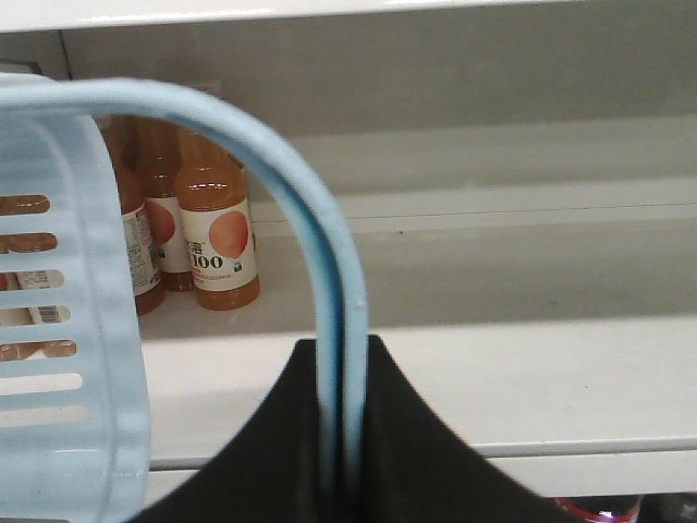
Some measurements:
[INFO] depth of pixel 464,116: 23.9 inches
[INFO] pixel 600,158 depth value: 24.7 inches
[INFO] camera range to the orange bottle seen at 217,233: 18.7 inches
